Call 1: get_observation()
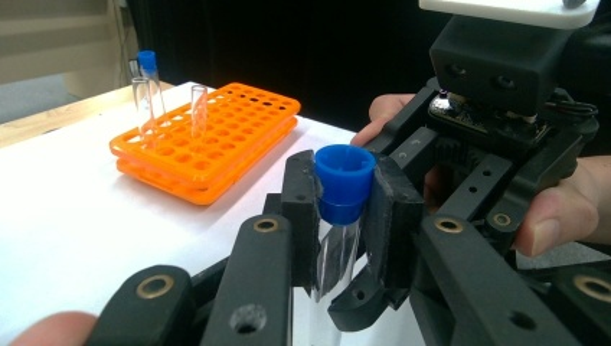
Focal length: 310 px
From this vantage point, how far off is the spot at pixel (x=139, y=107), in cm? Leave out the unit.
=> 30.7
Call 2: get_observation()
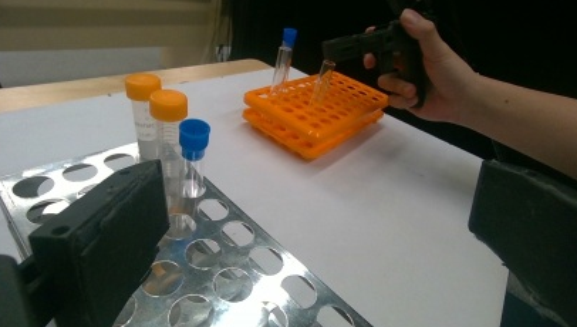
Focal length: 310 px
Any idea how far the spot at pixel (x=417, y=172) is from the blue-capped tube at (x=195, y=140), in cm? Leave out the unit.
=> 35.7
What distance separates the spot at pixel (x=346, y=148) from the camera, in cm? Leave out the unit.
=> 44.5
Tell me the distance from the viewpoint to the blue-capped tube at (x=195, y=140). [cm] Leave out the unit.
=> 15.9
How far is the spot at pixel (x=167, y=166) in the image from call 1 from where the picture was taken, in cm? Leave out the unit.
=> 30.4
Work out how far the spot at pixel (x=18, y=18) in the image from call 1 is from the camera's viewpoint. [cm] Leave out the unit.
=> 122.7
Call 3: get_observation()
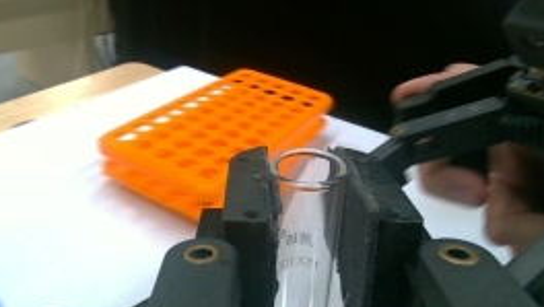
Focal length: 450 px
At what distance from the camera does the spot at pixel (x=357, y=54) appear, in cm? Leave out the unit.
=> 115.2
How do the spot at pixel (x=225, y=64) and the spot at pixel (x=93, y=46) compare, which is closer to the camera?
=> spot at pixel (x=225, y=64)
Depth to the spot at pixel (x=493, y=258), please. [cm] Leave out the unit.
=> 7.3
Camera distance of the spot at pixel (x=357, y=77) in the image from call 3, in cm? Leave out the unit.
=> 116.9
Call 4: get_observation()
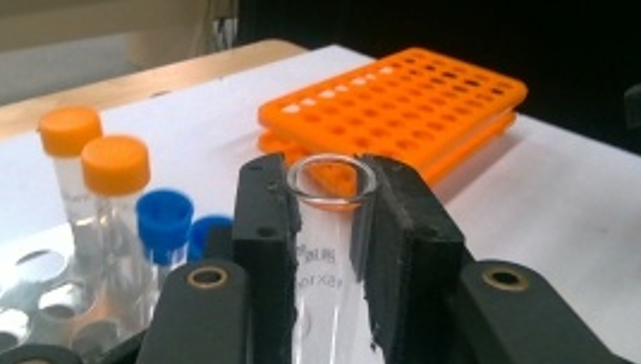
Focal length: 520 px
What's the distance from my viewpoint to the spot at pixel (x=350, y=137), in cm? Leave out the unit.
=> 36.2
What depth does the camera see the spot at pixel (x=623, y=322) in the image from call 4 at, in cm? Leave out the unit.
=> 31.7
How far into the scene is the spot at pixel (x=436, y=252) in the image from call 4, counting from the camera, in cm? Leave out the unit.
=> 8.1
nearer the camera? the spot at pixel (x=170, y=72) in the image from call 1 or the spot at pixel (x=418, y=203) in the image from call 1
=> spot at pixel (x=418, y=203) in the image from call 1
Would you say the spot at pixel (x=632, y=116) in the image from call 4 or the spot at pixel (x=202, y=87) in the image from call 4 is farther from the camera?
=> spot at pixel (x=202, y=87) in the image from call 4
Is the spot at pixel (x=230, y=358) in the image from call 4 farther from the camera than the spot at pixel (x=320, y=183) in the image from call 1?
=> No
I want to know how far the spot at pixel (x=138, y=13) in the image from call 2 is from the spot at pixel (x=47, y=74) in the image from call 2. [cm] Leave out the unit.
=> 49.6
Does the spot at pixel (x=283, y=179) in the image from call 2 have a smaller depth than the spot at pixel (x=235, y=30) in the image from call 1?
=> Yes
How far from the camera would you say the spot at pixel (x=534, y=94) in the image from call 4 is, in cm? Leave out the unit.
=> 112.6
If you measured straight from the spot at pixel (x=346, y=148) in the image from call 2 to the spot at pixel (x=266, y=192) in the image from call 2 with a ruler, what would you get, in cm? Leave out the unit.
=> 16.8
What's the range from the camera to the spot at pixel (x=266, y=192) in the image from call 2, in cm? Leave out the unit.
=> 32.6
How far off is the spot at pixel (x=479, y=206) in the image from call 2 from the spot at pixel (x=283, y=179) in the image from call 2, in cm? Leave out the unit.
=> 27.0
